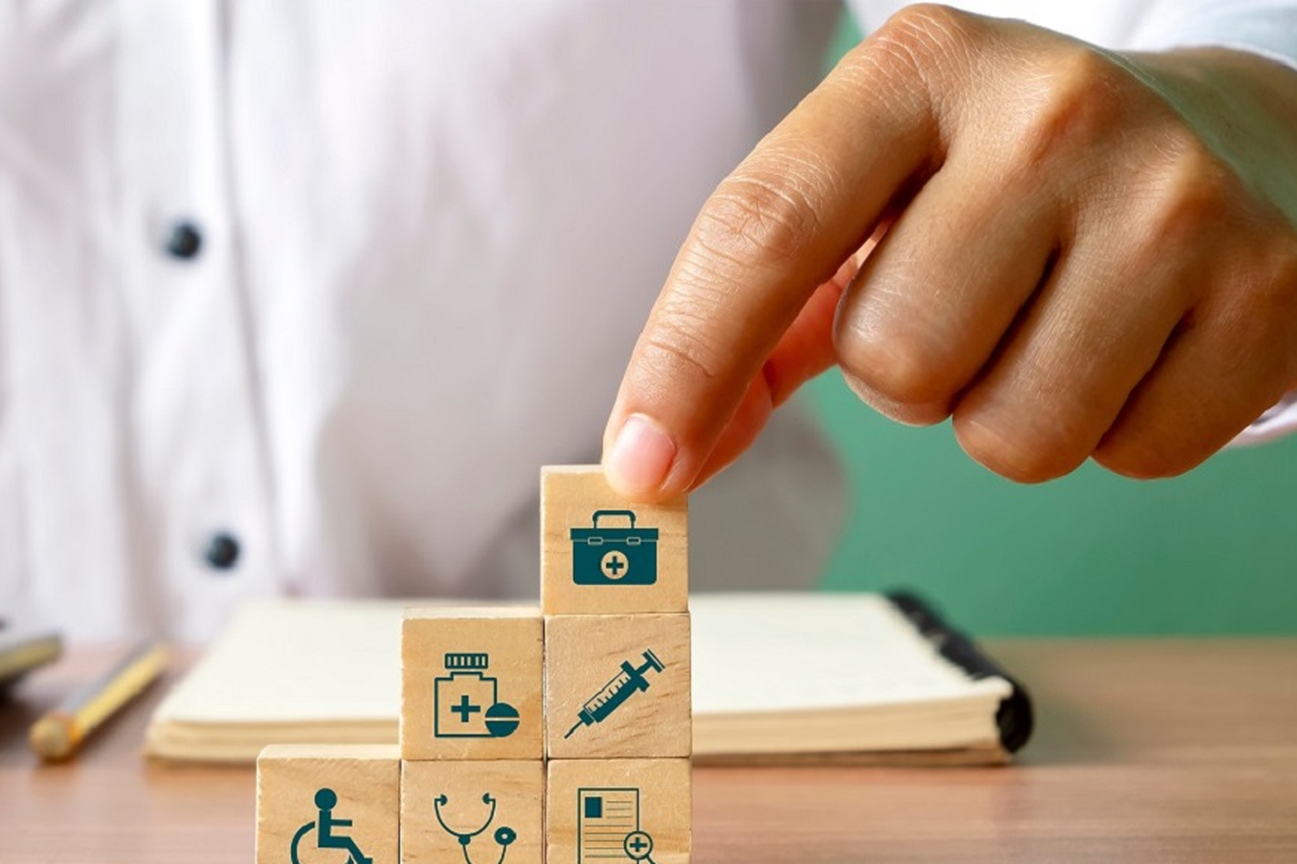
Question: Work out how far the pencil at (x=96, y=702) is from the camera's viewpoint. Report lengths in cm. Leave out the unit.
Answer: 54.4

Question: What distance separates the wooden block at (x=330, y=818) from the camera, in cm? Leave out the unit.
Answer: 40.4

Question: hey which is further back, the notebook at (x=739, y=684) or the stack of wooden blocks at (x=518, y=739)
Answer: notebook

